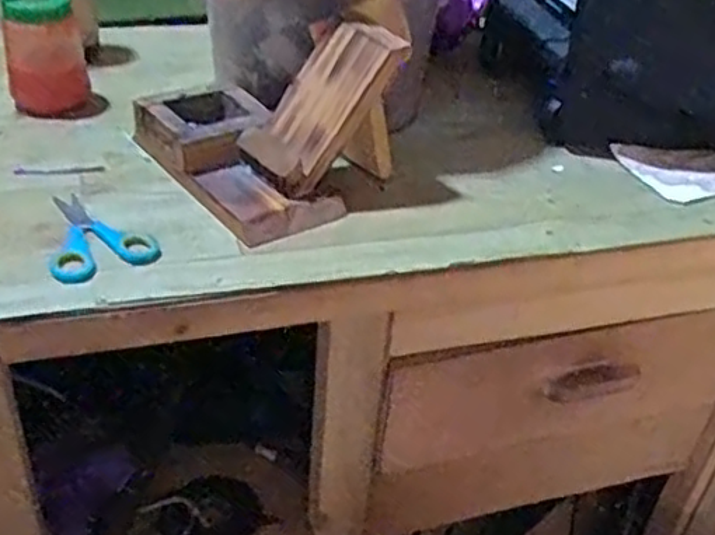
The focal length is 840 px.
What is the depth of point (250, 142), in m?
0.657
